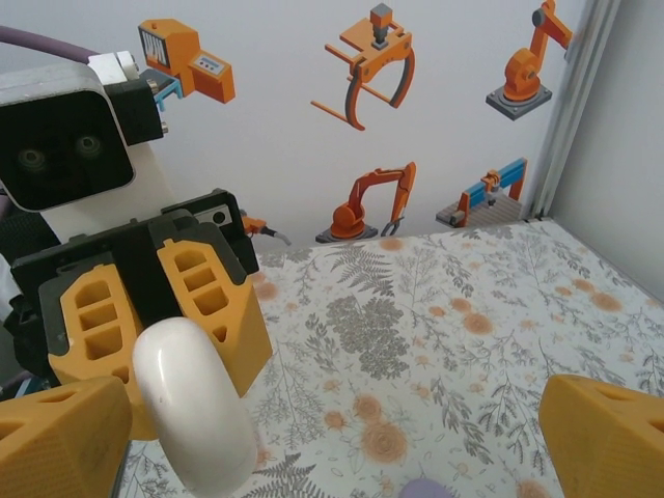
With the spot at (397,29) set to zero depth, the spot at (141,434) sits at -49.5 cm.
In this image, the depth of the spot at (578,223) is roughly 79.7 cm.
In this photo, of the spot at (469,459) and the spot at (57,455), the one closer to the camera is the spot at (57,455).
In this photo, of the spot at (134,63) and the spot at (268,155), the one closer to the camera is the spot at (134,63).
